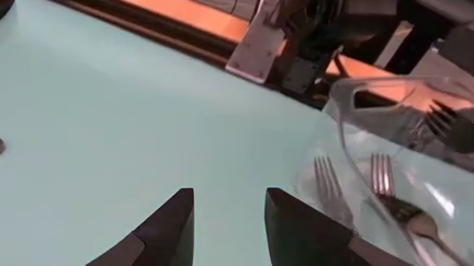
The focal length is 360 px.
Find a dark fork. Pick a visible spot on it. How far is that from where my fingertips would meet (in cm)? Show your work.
Where the fingertips would meet: pixel (228, 202), depth ≈ 11.0 cm
Dark fork: pixel (453, 129), depth ≈ 36.6 cm
Ahead = object depth - fingertip depth = 36.6 - 11.0 = 25.6 cm
Right of the fingertips ≈ 25.9 cm
Down from the fingertips ≈ -3.0 cm
Straight-line distance = sqrt(ahead^2 + right^2 + down^2) = sqrt(25.6^2 + 25.9^2 + (-3.0)^2) = 36.5 cm
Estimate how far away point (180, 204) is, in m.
0.091
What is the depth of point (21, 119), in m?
0.330
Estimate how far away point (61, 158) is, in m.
0.311
